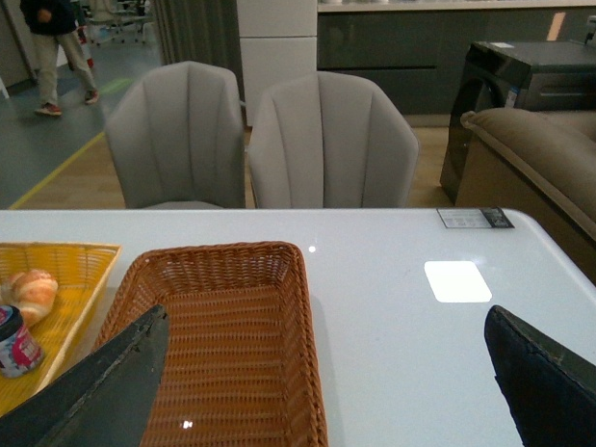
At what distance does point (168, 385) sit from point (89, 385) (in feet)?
1.370

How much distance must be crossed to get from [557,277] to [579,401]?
27.01 inches

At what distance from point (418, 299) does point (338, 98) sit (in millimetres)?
621

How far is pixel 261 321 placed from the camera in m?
0.523

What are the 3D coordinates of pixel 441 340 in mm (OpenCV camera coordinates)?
(196, 160, 520)

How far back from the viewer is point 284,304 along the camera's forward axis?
1.780 ft

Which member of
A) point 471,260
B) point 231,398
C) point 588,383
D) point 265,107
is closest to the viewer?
point 588,383

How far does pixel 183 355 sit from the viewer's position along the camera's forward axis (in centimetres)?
47.4

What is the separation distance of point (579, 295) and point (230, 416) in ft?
1.839

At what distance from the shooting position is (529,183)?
119.9 centimetres

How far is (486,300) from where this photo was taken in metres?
0.592

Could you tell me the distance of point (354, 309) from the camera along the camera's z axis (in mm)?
559

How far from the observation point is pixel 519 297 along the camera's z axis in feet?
1.958

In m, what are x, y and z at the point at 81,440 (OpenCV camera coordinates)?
(-0.037, 0.037, 0.064)

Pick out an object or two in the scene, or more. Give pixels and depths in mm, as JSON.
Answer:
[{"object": "brown basket", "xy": [227, 283], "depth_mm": 578}]

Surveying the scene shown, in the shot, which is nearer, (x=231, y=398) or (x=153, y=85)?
(x=231, y=398)

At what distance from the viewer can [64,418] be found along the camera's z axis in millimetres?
61
